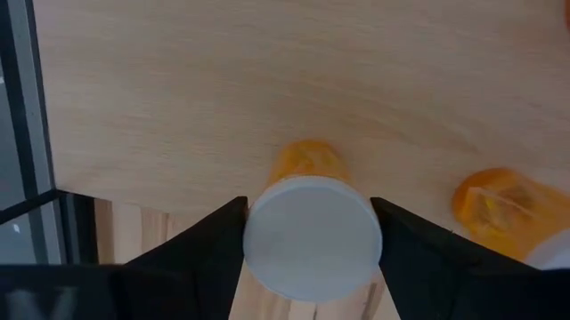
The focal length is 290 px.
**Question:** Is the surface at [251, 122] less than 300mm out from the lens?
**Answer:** Yes

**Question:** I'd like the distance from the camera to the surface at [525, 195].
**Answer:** 139mm

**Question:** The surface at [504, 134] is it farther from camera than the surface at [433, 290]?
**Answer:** Yes

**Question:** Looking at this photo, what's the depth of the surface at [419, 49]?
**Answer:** 133mm

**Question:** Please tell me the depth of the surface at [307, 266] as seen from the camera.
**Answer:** 90mm

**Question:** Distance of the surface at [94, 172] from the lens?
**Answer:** 178mm

